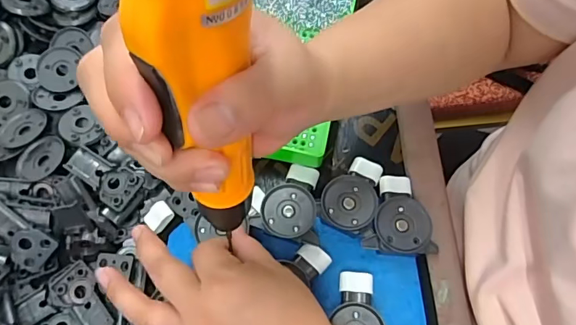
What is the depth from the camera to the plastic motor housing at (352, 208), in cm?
36.9
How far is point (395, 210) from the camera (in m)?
0.351
